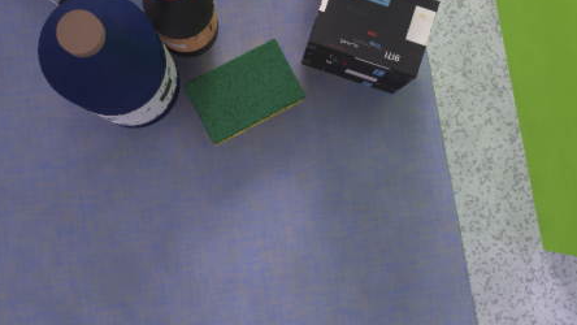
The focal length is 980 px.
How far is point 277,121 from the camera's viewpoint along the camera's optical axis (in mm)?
969

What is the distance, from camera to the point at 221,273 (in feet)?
3.157

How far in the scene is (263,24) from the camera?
971mm

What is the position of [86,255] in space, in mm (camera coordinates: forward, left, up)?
(958, 195, -89)

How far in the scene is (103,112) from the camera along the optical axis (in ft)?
2.547

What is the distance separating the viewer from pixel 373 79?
921 millimetres

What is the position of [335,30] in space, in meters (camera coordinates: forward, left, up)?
(0.829, -0.040, 0.113)

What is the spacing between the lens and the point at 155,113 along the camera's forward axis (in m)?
0.898

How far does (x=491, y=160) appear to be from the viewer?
1.842m

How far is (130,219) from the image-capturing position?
96.1 cm

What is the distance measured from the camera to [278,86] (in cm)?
93.2
